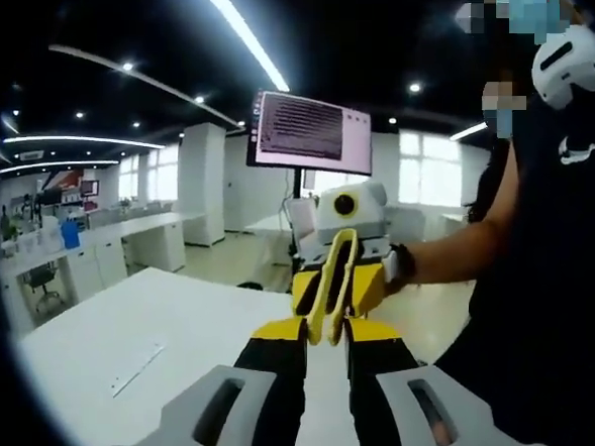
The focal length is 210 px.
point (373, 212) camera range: 0.2 m
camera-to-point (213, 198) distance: 4.3 m
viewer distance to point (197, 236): 4.1 m
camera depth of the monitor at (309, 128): 0.9 m
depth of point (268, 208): 4.7 m
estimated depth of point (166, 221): 2.9 m
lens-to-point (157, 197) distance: 4.7 m
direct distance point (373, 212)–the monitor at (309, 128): 0.8 m
